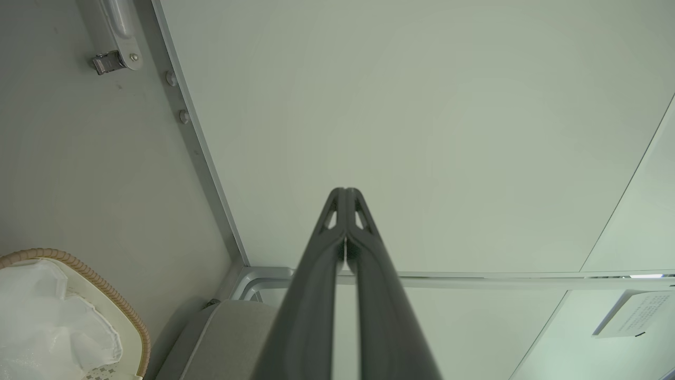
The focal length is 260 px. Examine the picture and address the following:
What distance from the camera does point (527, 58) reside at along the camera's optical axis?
1.643 feet

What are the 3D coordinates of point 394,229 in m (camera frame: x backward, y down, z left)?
(-0.774, 0.138, -0.168)

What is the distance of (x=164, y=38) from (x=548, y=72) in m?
0.82

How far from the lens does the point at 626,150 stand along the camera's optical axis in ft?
1.79

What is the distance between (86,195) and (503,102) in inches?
32.77

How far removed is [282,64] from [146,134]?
33.5 cm

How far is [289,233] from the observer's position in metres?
0.83

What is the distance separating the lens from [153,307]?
58.8 centimetres

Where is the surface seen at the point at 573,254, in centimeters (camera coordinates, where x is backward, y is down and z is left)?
(-72.0, 20.4, -67.3)

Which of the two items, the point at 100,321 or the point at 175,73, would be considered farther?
the point at 175,73

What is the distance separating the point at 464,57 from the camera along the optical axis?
52.5cm

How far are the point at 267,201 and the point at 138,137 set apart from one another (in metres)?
0.36

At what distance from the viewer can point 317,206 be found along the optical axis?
757mm

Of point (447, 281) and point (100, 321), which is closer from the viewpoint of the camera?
point (100, 321)

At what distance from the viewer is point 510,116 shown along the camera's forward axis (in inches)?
22.41

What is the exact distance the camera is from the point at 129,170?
518 millimetres

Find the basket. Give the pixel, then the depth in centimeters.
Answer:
[135,322], 37.7 centimeters
